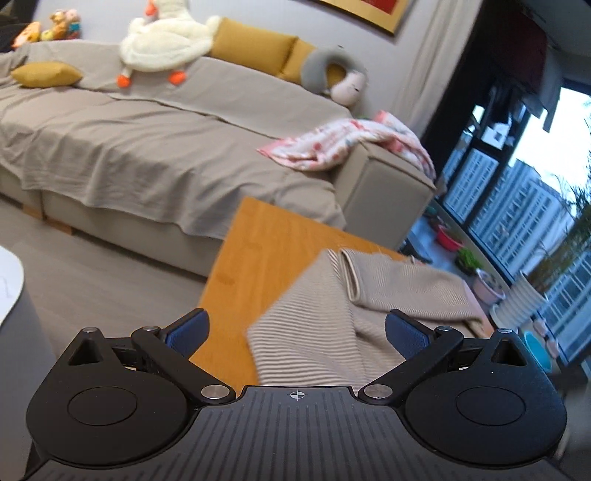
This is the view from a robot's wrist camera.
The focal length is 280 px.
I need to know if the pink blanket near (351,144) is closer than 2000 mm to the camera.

Yes

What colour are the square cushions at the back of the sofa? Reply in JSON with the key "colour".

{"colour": "yellow"}

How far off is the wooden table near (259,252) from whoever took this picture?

365 mm

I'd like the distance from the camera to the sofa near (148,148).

682 mm

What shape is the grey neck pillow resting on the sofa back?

The grey neck pillow is curved like a letter U.

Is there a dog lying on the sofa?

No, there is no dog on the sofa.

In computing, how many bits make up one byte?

Eight bits

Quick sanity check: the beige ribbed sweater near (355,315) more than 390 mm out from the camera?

No

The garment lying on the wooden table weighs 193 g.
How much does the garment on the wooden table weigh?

The garment on the wooden table weighs 193 g.

